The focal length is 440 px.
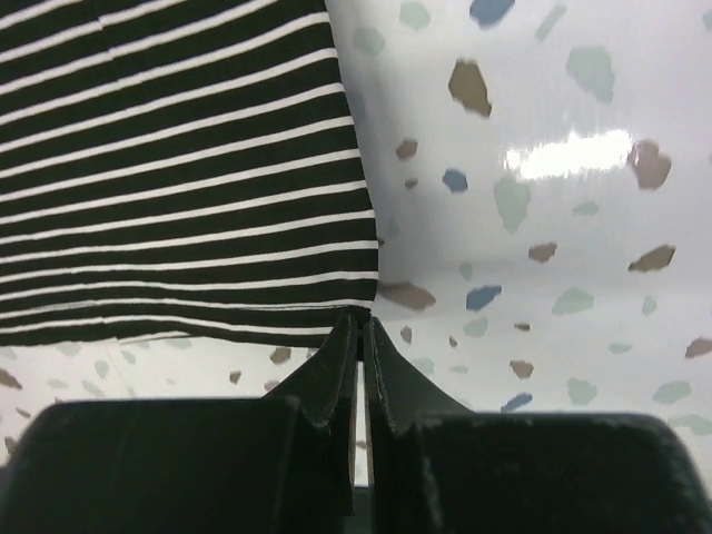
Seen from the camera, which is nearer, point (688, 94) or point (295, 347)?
point (688, 94)

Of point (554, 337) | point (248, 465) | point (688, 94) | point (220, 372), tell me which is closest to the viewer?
point (248, 465)

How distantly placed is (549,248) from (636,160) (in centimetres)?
4.0

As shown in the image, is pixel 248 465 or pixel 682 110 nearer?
pixel 248 465

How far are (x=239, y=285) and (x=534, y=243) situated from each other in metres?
0.117

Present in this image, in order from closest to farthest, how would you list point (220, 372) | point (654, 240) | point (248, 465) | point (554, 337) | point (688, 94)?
point (248, 465)
point (688, 94)
point (654, 240)
point (554, 337)
point (220, 372)

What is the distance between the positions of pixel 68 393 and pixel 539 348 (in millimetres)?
265

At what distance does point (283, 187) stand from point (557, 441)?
5.60 inches

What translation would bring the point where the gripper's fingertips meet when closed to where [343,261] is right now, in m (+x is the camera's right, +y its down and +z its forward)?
(-0.007, -0.022, 0.017)

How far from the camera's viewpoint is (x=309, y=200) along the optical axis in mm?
160

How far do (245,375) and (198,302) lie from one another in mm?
53

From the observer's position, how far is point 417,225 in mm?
168

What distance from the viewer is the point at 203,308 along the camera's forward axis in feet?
0.627

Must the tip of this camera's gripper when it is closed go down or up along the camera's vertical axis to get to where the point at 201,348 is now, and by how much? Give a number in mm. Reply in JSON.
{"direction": "down", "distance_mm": 20}

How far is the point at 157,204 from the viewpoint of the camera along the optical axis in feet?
0.567

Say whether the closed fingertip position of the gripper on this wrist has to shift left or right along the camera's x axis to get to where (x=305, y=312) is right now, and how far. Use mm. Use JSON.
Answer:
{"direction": "left", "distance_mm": 23}

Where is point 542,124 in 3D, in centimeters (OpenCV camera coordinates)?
(5.8, -4.9, 14.3)

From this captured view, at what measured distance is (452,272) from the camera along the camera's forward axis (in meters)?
0.174

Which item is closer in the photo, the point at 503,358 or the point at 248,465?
the point at 248,465

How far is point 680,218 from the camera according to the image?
5.82 inches

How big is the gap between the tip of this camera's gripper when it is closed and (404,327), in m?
0.045

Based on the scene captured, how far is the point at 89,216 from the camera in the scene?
18.2 centimetres

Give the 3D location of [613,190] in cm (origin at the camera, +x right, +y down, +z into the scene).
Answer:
(8.5, -2.8, 14.8)

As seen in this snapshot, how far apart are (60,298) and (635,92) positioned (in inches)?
9.87

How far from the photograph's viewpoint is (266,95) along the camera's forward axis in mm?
146

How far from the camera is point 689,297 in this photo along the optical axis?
0.525 ft

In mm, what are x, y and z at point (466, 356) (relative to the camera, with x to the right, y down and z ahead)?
(44, 36, 191)
